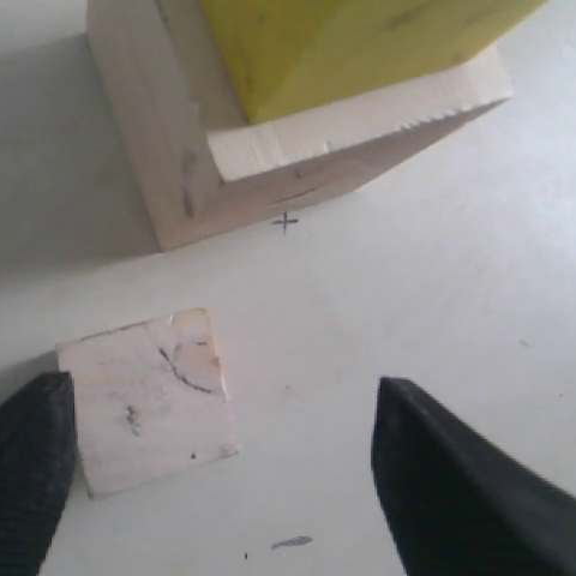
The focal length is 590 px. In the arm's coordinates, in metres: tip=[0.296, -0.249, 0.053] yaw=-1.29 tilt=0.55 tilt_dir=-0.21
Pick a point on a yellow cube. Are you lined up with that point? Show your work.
Yellow cube: at (295, 54)
Where the gripper would land: (194, 400)
Offset right in the picture ~ 0.002 m
Offset up in the picture ~ 0.063 m
Picture right, in the arm's axes = (cos(yaw), sin(yaw)) = (cos(-1.29), sin(-1.29)) = (0.277, -0.961)
Picture up, in the arm's axes = (-sin(yaw), cos(yaw)) = (0.961, 0.277)
Move = offset right * picture right + offset up * picture up = 0.002 * (0.277, -0.961) + 0.063 * (0.961, 0.277) = (0.061, 0.016) m
Target = tip + move = (0.296, -0.249) + (0.061, 0.016) = (0.357, -0.233) m
Distance to move = sqrt(0.061**2 + 0.016**2) = 0.063 m
Lined up (within 0.02 m)? 0.063 >= 0.02, so no
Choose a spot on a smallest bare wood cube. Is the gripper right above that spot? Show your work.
Smallest bare wood cube: at (154, 419)
Where the gripper would land: (194, 400)
Offset right in the picture ~ -0.010 m
Offset up in the picture ~ -0.005 m
Picture right, in the arm's axes = (cos(yaw), sin(yaw)) = (cos(-1.29), sin(-1.29)) = (0.277, -0.961)
Picture up, in the arm's axes = (-sin(yaw), cos(yaw)) = (0.961, 0.277)
Move = offset right * picture right + offset up * picture up = -0.010 * (0.277, -0.961) + (-0.005) * (0.961, 0.277) = (-0.008, 0.008) m
Target = tip + move = (0.296, -0.249) + (-0.008, 0.008) = (0.288, -0.241) m
Distance to move = sqrt((-0.008)**2 + 0.008**2) = 0.011 m
Lined up (within 0.02 m)? 0.011 < 0.02, so yes
